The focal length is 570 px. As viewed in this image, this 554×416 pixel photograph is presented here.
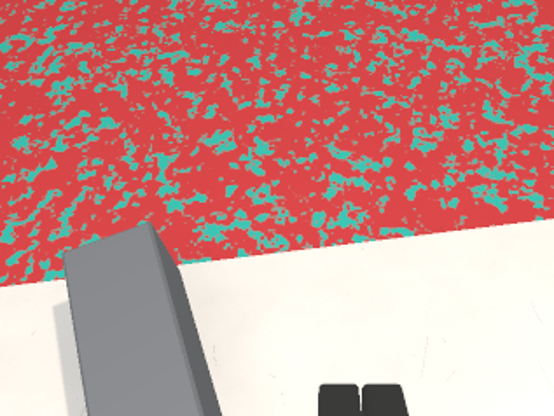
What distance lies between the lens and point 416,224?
1.045ft

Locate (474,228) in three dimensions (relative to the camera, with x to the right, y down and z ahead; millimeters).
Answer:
(113, 11, 312)

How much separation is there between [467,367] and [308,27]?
270mm

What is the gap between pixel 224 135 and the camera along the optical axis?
1.222 ft

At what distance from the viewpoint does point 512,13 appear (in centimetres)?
40.4

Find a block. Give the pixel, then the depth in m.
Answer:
(142,369), 0.236 m

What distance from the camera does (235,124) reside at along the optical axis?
37.6 cm

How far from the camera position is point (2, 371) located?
0.304 meters

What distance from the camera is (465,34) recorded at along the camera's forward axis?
39.8 centimetres

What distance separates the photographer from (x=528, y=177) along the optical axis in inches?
12.82

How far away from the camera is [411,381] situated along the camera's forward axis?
0.272 m

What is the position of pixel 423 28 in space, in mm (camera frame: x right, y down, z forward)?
(110, -133, 406)
